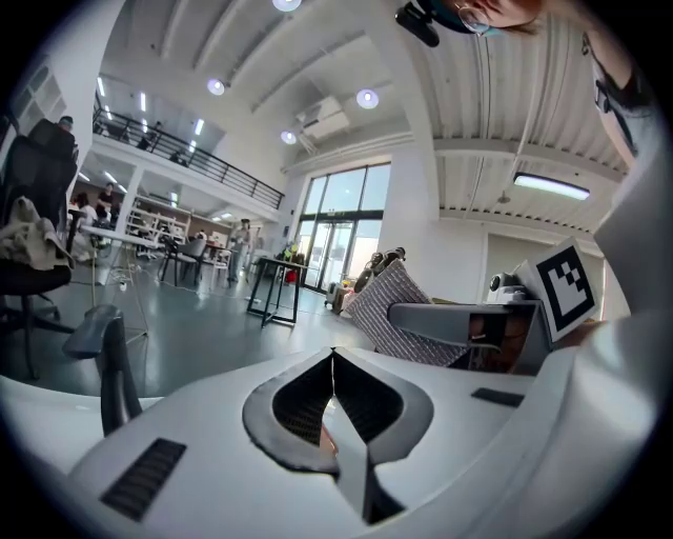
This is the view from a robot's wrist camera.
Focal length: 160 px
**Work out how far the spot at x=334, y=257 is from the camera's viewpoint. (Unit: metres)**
Somewhere near 4.849 metres.

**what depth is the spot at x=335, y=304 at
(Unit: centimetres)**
The depth is 333.0 centimetres.

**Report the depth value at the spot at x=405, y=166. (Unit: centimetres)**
About 367.5 centimetres.

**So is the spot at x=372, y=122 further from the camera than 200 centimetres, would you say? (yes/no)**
yes

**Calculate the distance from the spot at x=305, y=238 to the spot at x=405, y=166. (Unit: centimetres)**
Close to 395.4 centimetres.

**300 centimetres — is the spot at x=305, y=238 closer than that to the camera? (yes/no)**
no

